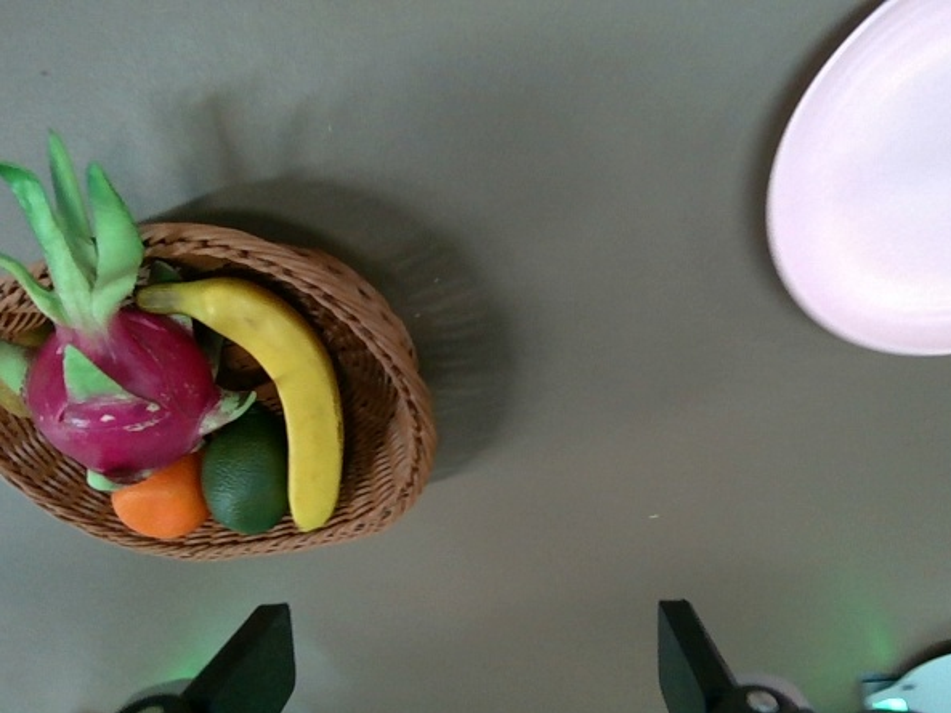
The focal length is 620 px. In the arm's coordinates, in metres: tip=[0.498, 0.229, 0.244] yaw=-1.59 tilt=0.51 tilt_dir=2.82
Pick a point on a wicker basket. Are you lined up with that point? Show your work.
Wicker basket: pixel (387, 404)
Going straight down, the gripper lands at: (562, 248)
Offset right in the picture ~ -0.118 m
Offset up in the picture ~ -0.114 m
Picture right, in the arm's axes = (cos(yaw), sin(yaw)) = (cos(-1.59), sin(-1.59)) = (-0.019, -1.000)
Picture up, in the arm's axes = (-sin(yaw), cos(yaw)) = (1.000, -0.019)
Move = offset right * picture right + offset up * picture up = -0.118 * (-0.019, -1.000) + (-0.114) * (1.000, -0.019) = (-0.112, 0.120) m
Target = tip + move = (0.498, 0.229) + (-0.112, 0.120) = (0.386, 0.349) m
Length of the move = sqrt((-0.112)**2 + 0.120**2) = 0.164 m
Lined up (within 0.02 m)? 0.164 >= 0.02, so no
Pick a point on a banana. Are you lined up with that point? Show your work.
Banana: pixel (236, 308)
Going straight down, the gripper lands at: (562, 248)
Offset right in the picture ~ -0.181 m
Offset up in the picture ~ -0.020 m
Picture right, in the arm's axes = (cos(yaw), sin(yaw)) = (cos(-1.59), sin(-1.59)) = (-0.019, -1.000)
Picture up, in the arm's axes = (-sin(yaw), cos(yaw)) = (1.000, -0.019)
Move = offset right * picture right + offset up * picture up = -0.181 * (-0.019, -1.000) + (-0.020) * (1.000, -0.019) = (-0.017, 0.181) m
Target = tip + move = (0.498, 0.229) + (-0.017, 0.181) = (0.481, 0.410) m
Length of the move = sqrt((-0.017)**2 + 0.181**2) = 0.182 m
Lined up (within 0.02 m)? 0.182 >= 0.02, so no
